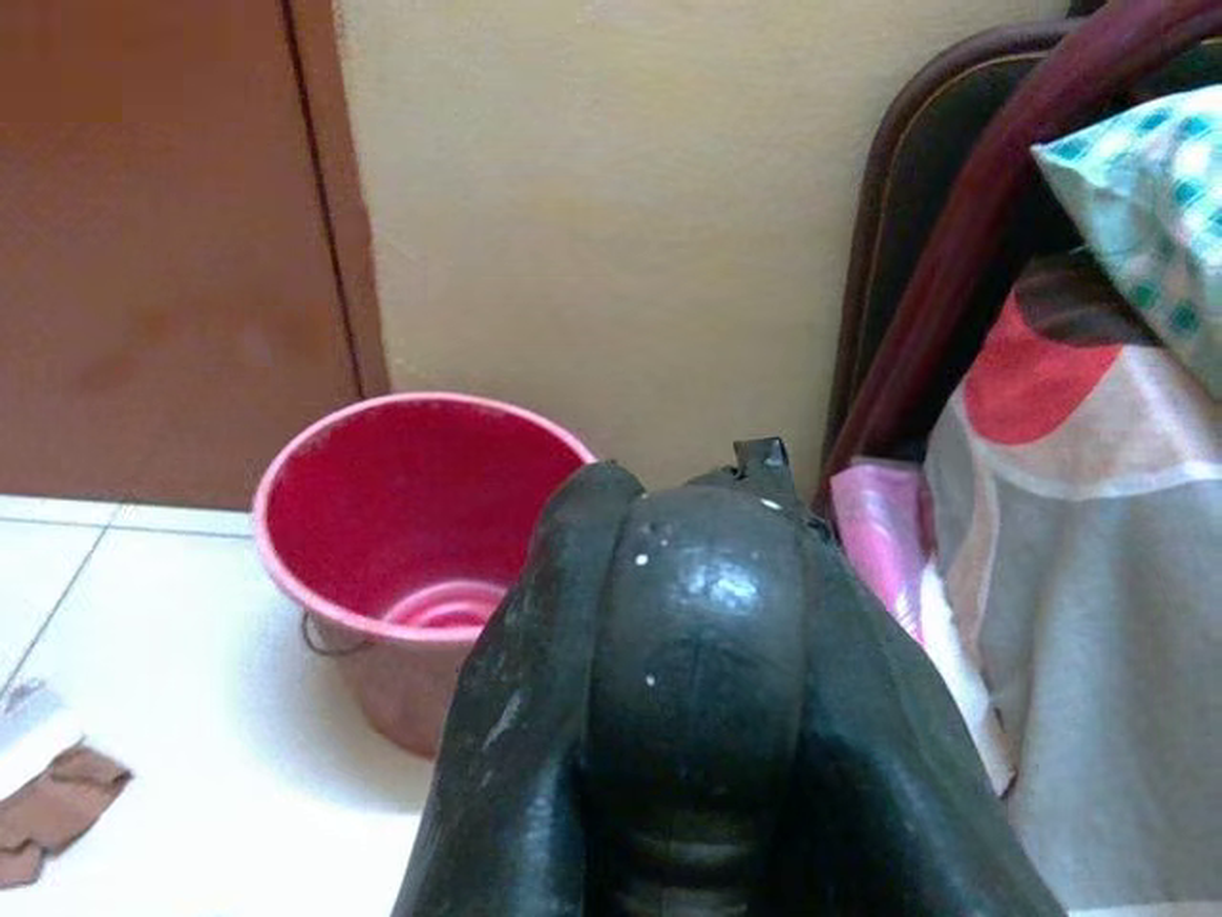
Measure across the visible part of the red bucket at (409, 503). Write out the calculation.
Actual size: about 26.0 cm
Endpoints: (328, 654), (467, 397)
Size in the image = sqrt((467 - 328)^2 + (654 - 397)^2) = 292 px
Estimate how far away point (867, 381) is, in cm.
64.4
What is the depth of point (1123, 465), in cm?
40.4
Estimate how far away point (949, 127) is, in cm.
54.1
